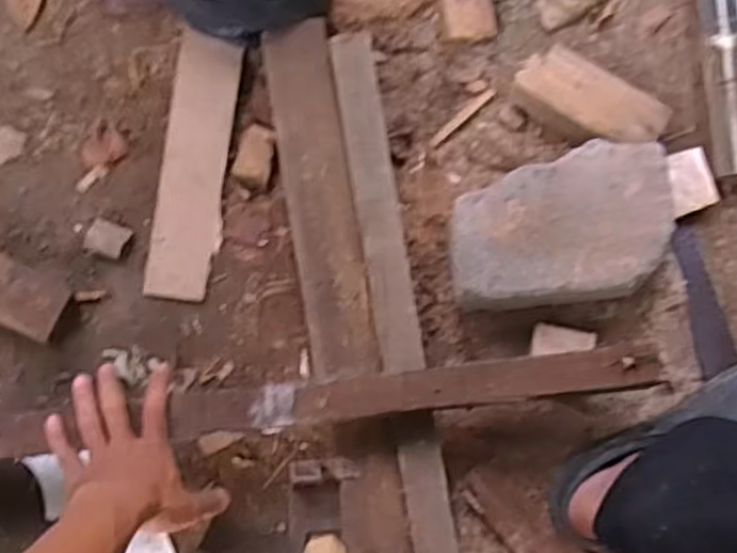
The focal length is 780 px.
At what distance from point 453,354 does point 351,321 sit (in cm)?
11.0

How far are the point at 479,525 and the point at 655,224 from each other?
313 millimetres

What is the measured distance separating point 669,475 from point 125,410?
17.07 inches

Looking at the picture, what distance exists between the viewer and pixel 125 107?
30.86 inches

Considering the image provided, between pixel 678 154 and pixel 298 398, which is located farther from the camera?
pixel 678 154

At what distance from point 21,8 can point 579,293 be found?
1.991 feet

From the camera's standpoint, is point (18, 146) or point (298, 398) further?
point (18, 146)

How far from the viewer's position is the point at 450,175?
0.801 meters

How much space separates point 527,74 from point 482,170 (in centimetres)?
9.7

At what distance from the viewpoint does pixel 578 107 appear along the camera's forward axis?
76.8 centimetres

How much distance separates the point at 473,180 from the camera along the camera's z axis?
0.802 meters

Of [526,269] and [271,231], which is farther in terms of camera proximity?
[271,231]

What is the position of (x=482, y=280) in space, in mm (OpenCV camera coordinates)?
(99, 6, 702)

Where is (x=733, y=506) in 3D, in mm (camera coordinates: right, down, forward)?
(239, 152, 515)

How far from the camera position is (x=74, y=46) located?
791 mm

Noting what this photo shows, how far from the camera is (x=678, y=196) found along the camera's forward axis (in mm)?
776

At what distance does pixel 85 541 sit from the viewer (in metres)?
0.423

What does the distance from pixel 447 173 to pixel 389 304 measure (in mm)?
165

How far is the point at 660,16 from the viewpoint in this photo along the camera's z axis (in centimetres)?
82.6

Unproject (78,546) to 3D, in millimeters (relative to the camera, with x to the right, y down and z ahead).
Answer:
(-162, 150, 415)

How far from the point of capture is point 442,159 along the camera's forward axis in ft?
2.652
